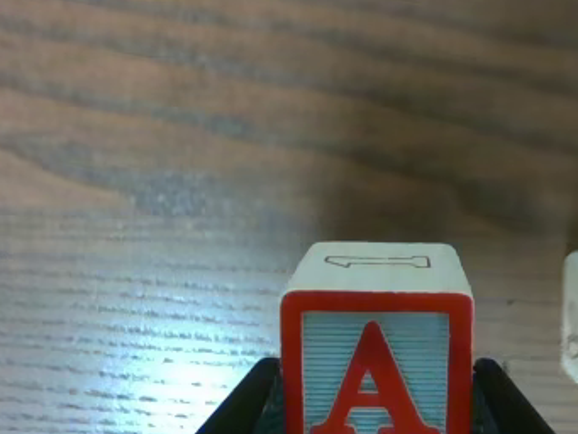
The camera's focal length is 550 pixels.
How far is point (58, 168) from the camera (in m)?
0.13
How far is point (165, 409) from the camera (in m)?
0.14
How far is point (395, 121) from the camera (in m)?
0.14
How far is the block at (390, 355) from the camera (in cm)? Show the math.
Physical size ≈ 2.9 cm
Edges: (282, 355), (472, 355)
Size in the image = 472 - 282 = 190 px
Distance = focal length * physical size / size in the image = 550 * 2.9 / 190 = 8.4 cm
